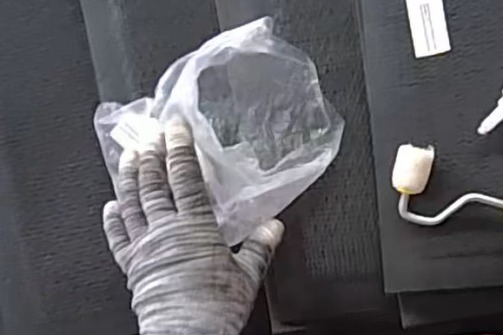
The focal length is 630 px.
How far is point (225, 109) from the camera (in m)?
0.427
